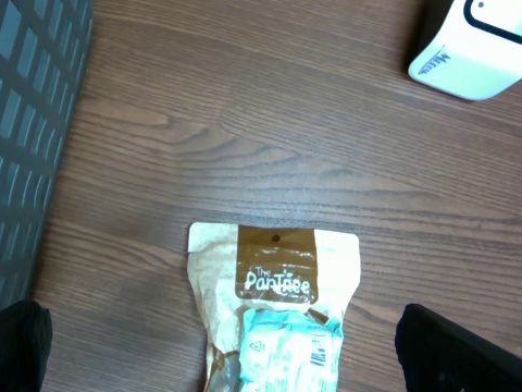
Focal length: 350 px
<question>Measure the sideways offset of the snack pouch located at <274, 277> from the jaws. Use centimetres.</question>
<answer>right: 4.9 cm</answer>
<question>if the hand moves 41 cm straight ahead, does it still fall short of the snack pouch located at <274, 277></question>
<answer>nope</answer>
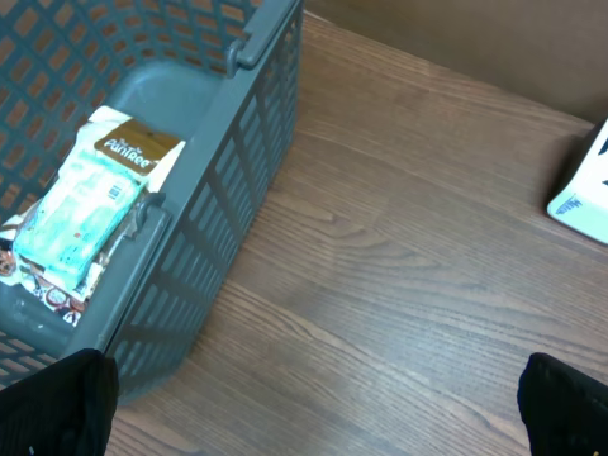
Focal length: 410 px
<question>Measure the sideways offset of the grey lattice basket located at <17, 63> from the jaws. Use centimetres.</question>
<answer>left: 27.4 cm</answer>
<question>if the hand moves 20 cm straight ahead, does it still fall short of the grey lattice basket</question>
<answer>yep</answer>
